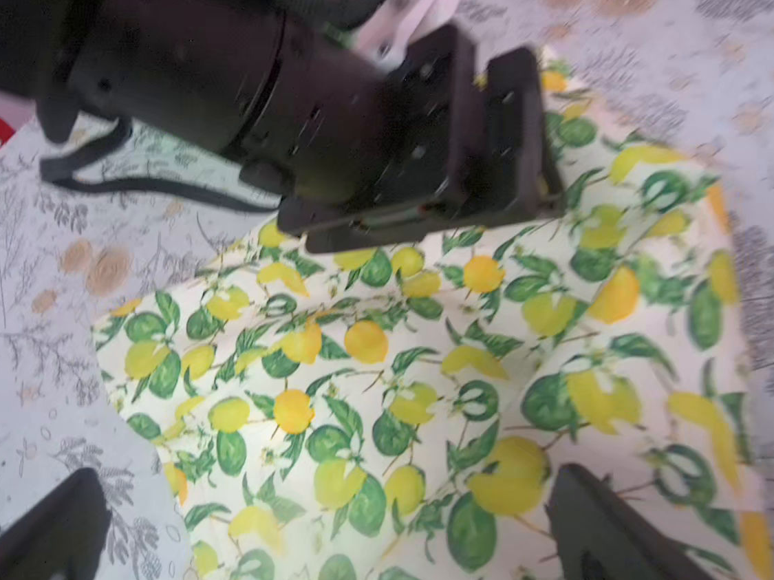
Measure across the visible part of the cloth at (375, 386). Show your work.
Actual size ≈ 29.4 cm
Edges: (133, 429), (740, 322)
Size in the image = sqrt((740 - 133)^2 + (429 - 322)^2) = 616 px
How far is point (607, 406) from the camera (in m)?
0.165
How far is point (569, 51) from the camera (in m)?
0.338
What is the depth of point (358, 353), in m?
0.248
